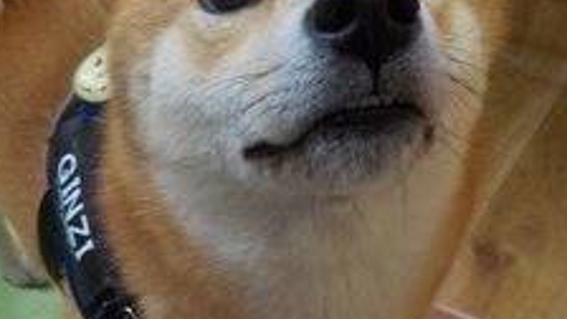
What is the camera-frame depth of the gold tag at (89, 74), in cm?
45.0
